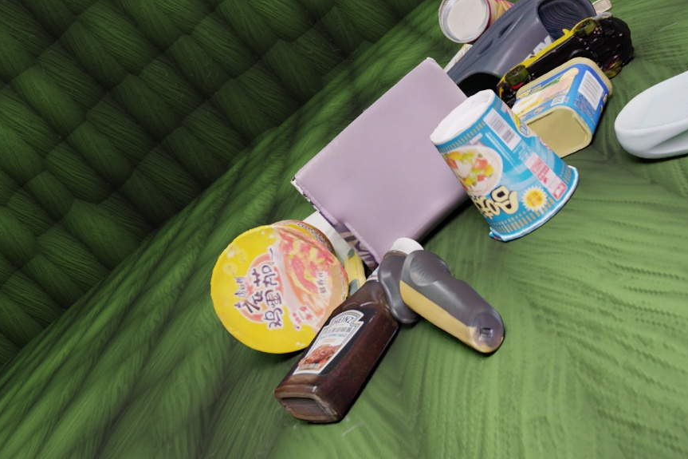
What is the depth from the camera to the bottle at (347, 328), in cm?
66.9
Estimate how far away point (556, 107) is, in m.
0.70
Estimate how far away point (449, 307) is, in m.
0.56
